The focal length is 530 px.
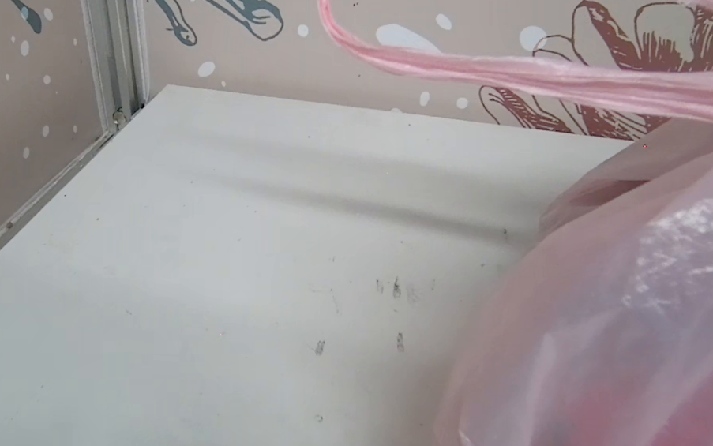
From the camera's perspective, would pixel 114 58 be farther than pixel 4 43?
Yes

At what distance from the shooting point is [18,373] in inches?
8.88

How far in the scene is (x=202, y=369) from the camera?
247mm

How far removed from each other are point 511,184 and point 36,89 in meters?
0.374

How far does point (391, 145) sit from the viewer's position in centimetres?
43.7

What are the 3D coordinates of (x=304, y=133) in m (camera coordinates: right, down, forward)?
(-0.045, -0.069, 0.439)

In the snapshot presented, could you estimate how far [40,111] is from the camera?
0.403 metres

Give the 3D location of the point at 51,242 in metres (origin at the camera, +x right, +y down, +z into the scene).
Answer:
(-0.189, 0.012, 0.298)

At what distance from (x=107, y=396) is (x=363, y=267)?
0.157 meters

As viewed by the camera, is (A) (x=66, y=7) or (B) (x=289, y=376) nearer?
(B) (x=289, y=376)

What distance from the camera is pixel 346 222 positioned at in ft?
1.158

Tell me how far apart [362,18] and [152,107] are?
0.197 metres

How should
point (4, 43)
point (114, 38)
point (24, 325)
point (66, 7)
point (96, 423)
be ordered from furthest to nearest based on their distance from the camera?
point (114, 38) → point (66, 7) → point (4, 43) → point (24, 325) → point (96, 423)

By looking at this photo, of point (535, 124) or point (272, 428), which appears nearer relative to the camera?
point (272, 428)

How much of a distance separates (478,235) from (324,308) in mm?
118

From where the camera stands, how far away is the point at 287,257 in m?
0.317

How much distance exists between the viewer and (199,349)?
0.255 metres

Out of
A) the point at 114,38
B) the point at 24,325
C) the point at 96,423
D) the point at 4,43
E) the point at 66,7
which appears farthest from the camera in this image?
the point at 114,38

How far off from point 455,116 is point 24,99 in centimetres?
36.7

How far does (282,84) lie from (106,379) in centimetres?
33.2

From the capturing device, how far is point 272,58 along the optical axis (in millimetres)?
488

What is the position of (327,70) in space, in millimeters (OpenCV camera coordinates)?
(-30, -130, 491)

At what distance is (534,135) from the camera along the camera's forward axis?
476 millimetres
